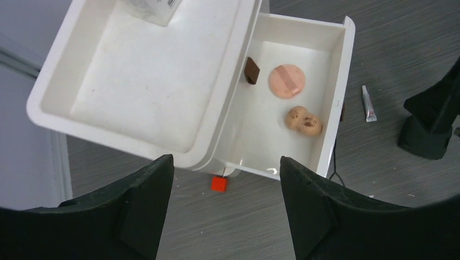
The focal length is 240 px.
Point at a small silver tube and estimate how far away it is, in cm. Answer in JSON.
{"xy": [371, 117], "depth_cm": 43.7}
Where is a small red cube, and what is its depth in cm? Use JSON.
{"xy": [219, 182], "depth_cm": 44.1}
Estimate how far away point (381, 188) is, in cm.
41.2
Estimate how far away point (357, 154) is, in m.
0.431
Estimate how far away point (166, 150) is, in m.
0.229
